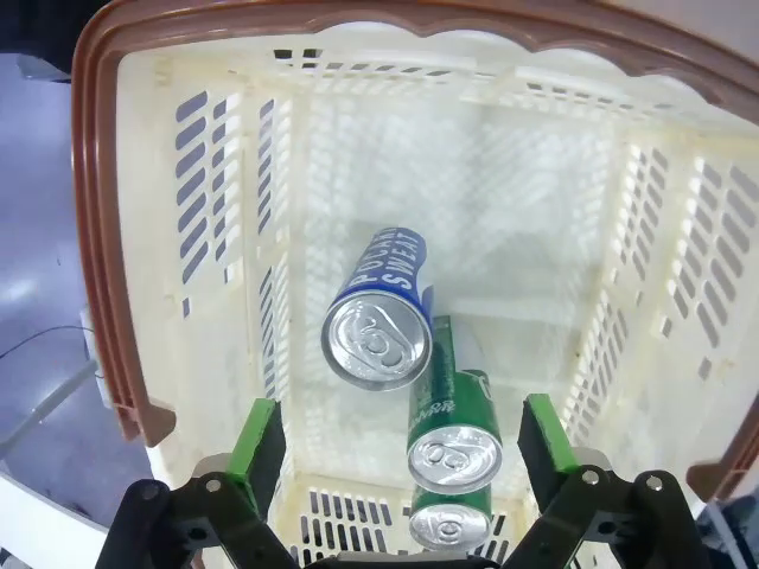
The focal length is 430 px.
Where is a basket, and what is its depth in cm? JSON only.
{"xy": [179, 237], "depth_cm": 15.5}
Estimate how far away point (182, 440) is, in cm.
17.0
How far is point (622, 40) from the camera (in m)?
0.076
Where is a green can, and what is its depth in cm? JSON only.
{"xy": [453, 428], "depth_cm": 20.9}
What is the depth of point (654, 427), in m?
0.190
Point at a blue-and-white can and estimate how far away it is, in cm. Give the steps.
Location: (380, 314)
Edge pixels: (329, 309), (429, 309)
Size in the image = 429 - 329 = 100 px
Real size: about 4.5 cm
Distance from the camera = focal length * real size / size in the image = 430 * 4.5 / 100 = 19.4 cm
